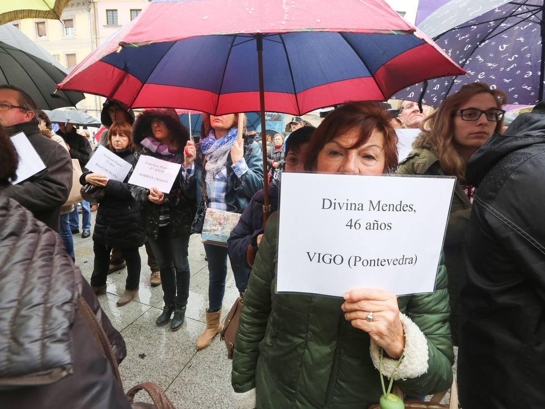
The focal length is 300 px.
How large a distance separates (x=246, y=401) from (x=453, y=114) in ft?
6.84

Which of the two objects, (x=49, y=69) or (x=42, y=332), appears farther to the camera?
(x=49, y=69)

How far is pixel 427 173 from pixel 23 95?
9.47ft

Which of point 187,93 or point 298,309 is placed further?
point 187,93

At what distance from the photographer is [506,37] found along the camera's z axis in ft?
7.68

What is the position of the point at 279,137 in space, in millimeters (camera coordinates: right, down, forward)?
(239, -2273, 10263)

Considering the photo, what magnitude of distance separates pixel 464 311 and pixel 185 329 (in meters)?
2.51

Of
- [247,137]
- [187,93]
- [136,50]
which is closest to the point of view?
[136,50]

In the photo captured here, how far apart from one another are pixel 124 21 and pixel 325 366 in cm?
3547

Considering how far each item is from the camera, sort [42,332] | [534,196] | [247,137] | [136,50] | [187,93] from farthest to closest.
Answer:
1. [247,137]
2. [187,93]
3. [136,50]
4. [534,196]
5. [42,332]

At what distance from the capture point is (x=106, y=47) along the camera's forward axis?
93cm

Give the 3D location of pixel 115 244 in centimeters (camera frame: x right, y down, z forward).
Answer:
(-168, 42, 316)

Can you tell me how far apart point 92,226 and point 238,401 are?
6.26 m

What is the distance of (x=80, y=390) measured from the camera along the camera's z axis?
22.1 inches

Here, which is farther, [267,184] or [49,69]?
[49,69]

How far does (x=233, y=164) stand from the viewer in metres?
2.39

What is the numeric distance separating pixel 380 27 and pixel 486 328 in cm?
118

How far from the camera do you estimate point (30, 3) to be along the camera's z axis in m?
1.70

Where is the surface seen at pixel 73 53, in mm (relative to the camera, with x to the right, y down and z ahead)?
(-18675, -14106, 27481)

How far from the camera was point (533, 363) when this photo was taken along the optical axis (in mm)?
1121

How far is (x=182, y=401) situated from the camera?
2.23m

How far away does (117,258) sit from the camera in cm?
428

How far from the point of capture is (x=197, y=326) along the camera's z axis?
306cm
